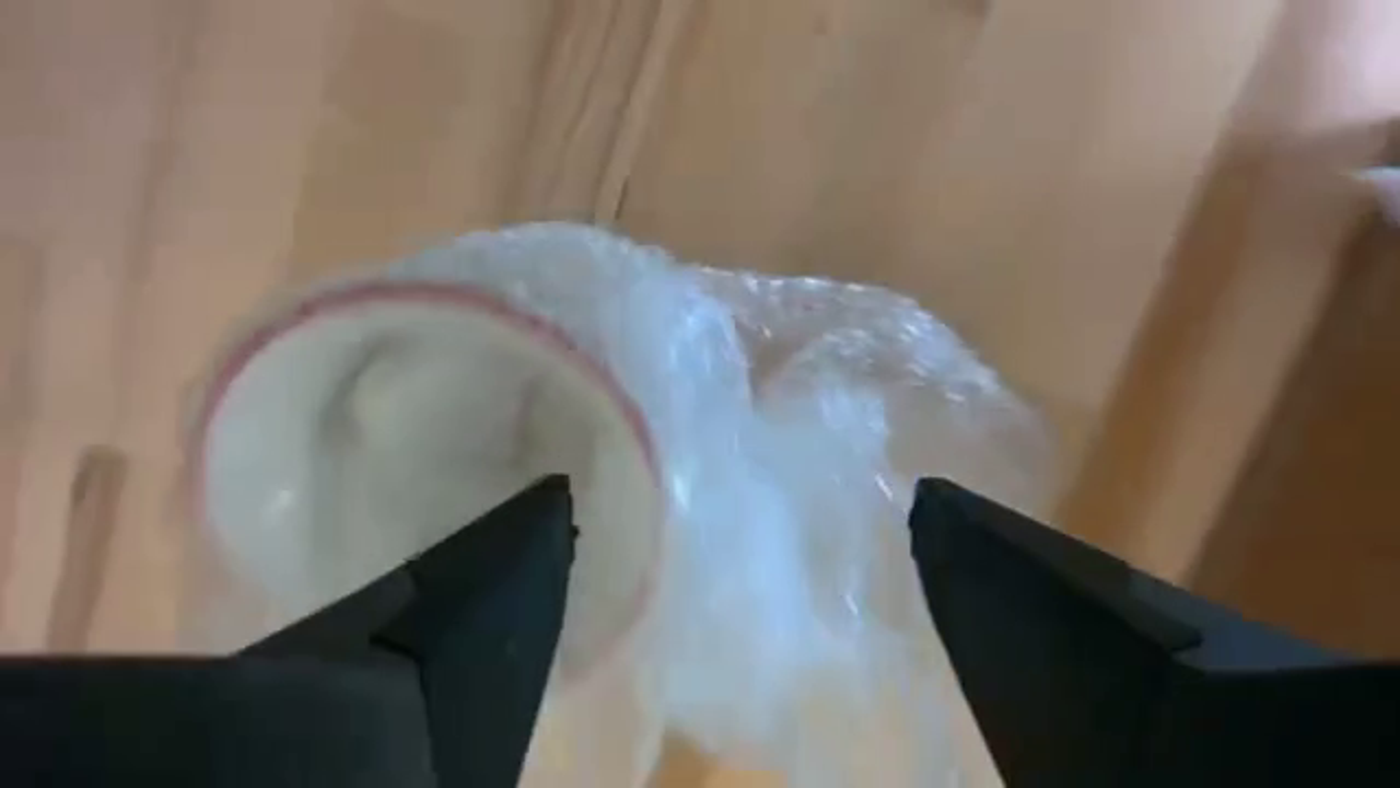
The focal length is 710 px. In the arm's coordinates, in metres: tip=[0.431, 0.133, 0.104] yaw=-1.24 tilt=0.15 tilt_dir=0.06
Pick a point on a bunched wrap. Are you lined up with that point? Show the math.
Bunched wrap: at (854, 482)
Spot straight below the gripper: (716, 377)
Error right in the image ≈ 0.047 m
Error up in the image ≈ -0.037 m
Image right, in the arm's axes = (cos(yaw), sin(yaw)) = (cos(-1.24), sin(-1.24)) = (0.325, -0.946)
Image up, in the arm's axes = (-sin(yaw), cos(yaw)) = (0.946, 0.325)
Move = error right × image right + error up × image up = 0.047 × (0.325, -0.946) + (-0.037) × (0.946, 0.325) = (-0.020, -0.056) m
Target = tip + move = (0.431, 0.133) + (-0.020, -0.056) = (0.411, 0.077) m
Length of the move = √((-0.020)² + (-0.056)²) = 0.059 m
Lined up (within 0.02 m)? 0.059 ≥ 0.02, so no
